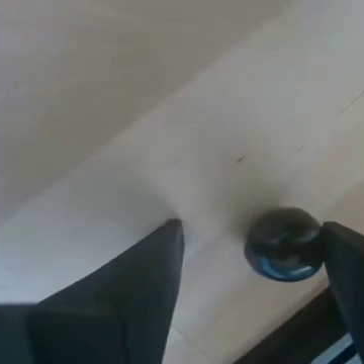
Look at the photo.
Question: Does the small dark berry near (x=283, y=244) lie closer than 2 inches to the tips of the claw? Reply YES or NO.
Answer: YES

